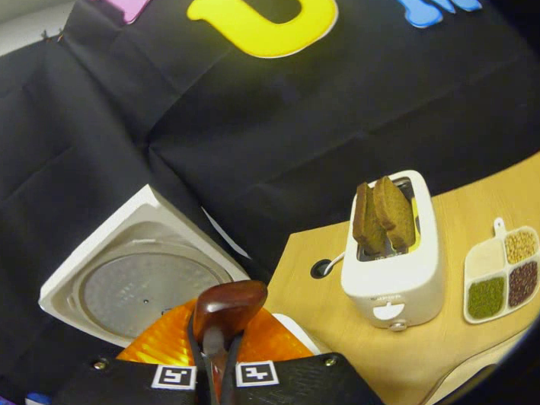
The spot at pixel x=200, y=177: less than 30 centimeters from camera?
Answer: no
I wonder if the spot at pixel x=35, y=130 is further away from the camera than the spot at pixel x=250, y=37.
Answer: yes
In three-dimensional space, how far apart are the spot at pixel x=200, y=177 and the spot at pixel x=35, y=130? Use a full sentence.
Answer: Measured point to point, the spot at pixel x=200, y=177 and the spot at pixel x=35, y=130 are 69.7 centimeters apart.
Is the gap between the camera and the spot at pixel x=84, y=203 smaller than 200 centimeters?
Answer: yes
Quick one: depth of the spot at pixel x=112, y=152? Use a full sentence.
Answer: The distance between the lens and the spot at pixel x=112, y=152 is 66.6 centimeters.
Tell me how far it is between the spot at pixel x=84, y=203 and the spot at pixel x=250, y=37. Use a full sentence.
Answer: The Euclidean distance from the spot at pixel x=84, y=203 to the spot at pixel x=250, y=37 measures 84.3 centimeters.
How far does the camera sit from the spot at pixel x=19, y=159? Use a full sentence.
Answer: The estimated depth of the spot at pixel x=19, y=159 from the camera is 50.4 centimeters.
